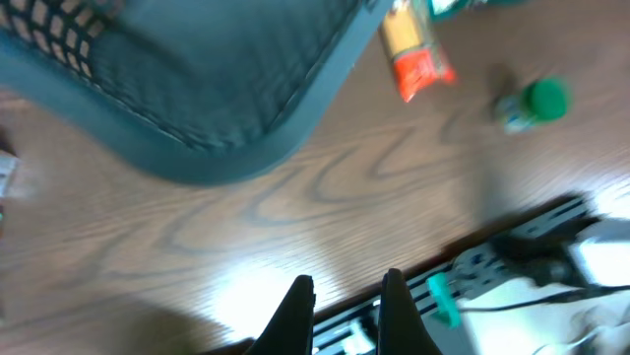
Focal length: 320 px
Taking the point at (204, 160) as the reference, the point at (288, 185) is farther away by 29.2 cm.
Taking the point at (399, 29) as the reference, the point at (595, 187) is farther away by 10.3 cm.
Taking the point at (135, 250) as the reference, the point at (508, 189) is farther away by 13.8 cm.
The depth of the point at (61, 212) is 39.2 cm.
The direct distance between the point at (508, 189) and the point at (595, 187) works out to 19.6 cm.
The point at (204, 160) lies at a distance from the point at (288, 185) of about 29.3 cm.
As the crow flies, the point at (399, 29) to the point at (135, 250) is 48.7 cm.
